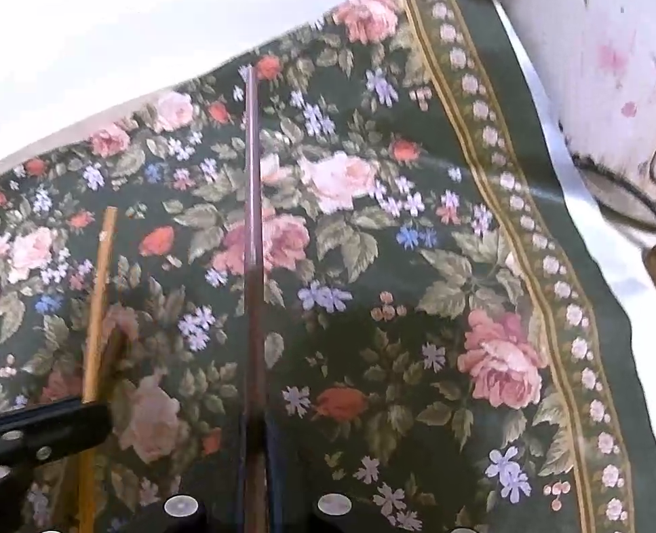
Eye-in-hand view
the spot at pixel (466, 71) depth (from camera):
242mm.
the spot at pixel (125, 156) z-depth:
332mm.
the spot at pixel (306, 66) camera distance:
297mm.
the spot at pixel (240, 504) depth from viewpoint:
72mm.
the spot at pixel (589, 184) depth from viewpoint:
239mm.
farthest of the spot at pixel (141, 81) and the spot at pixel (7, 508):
The spot at pixel (141, 81).
